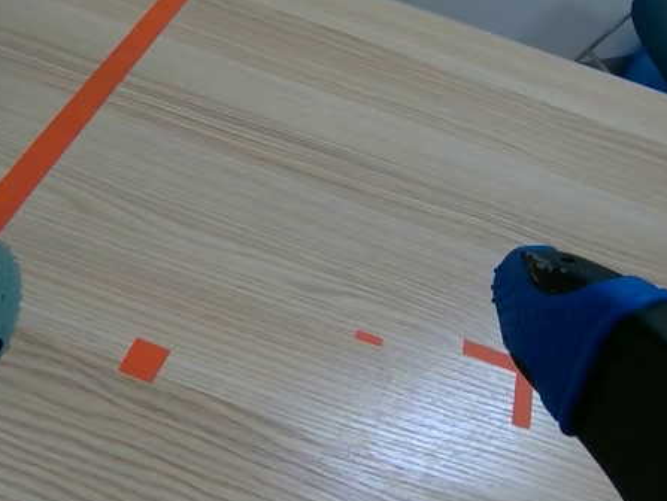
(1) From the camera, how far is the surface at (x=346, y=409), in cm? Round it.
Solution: 30 centimetres
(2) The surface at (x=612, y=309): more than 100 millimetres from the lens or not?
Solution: Nope
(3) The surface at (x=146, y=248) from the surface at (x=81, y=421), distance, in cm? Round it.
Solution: 10 centimetres
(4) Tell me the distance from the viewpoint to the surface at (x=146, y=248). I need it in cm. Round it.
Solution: 33 centimetres
